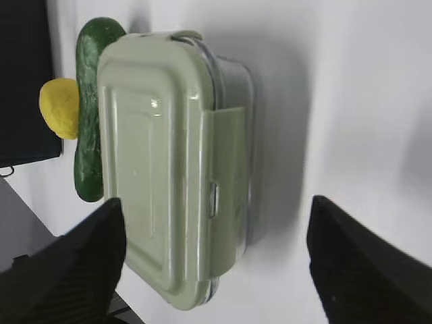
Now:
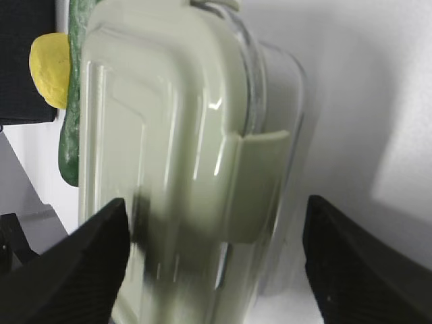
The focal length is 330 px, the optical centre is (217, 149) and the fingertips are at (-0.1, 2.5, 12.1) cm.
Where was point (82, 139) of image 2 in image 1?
[103, 145]
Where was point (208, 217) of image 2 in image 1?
[198, 170]
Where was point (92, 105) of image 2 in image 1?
[109, 117]
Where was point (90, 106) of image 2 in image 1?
[108, 118]
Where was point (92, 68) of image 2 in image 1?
[107, 91]
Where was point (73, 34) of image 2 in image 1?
[81, 74]
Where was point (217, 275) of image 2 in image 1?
[210, 205]
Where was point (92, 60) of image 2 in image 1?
[106, 85]
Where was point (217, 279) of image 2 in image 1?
[211, 208]
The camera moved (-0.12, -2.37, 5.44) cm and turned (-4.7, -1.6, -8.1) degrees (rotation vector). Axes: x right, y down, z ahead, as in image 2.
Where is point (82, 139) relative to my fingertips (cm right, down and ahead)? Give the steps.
Same point in image 1: (103, 145)
Lens distortion: small
With the camera's turn undone = (103, 145) rotated by (4.7, 1.6, 8.1) degrees = (116, 103)
Disparity in y = 103 - 139 = -36 px
Pixels from centre = 103 - 149 = -46 px
Depth = (focal length * move down - pixels from centre * move ahead) / disparity = (330 * (-2.37) - (-46) * 5.44) / (-36) = (-782.1 - (-250.24)) / (-36) = -531.86 / (-36) = 14.8 cm
Right of the camera = (x - centre x) * depth / focal length = (82 - 217) * 14.8 / 330 = -6.1 cm
Down from the camera = (y - centre y) * depth / focal length = (139 - 149) * 14.8 / 330 = -0.4 cm
From the fingertips = (right, down, depth) - fingertips = (-6.1, -0.4, 14.8) - (-0.1, 2.5, 12.1) = (-6.0, -2.9, 2.7) cm
Is that point where the fingertips would close? no
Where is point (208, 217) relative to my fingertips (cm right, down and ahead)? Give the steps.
Same point in image 1: (198, 170)
Lens distortion: small
With the camera's turn undone = (198, 170) rotated by (4.7, 1.6, 8.1) degrees = (206, 141)
Disparity in y = 141 - 217 = -76 px
Pixels from centre = 141 - 149 = -8 px
Depth = (focal length * move down - pixels from centre * move ahead) / disparity = (330 * (-2.37) - (-8) * 5.44) / (-76) = (-782.1 - (-43.52)) / (-76) = -738.58 / (-76) = 9.7 cm
Right of the camera = (x - centre x) * depth / focal length = (208 - 217) * 9.7 / 330 = -0.3 cm
Down from the camera = (y - centre y) * depth / focal length = (217 - 149) * 9.7 / 330 = 2.0 cm
From the fingertips = (right, down, depth) - fingertips = (-0.3, 2.0, 9.7) - (-0.1, 2.5, 12.1) = (-0.2, -0.5, -2.4) cm
Is that point where the fingertips would close? maybe
